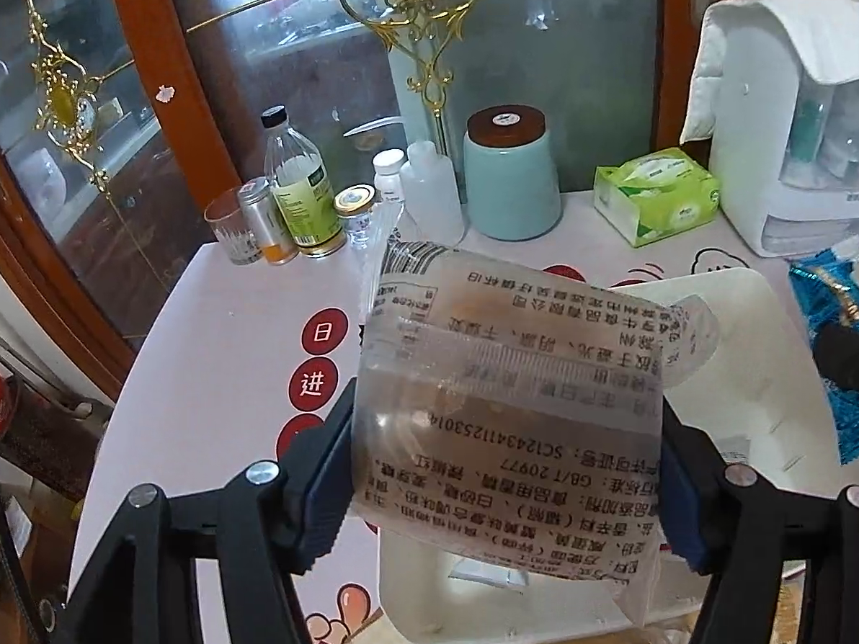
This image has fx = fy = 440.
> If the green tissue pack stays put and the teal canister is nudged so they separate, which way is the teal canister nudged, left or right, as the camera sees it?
left
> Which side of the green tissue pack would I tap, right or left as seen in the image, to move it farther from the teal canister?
left
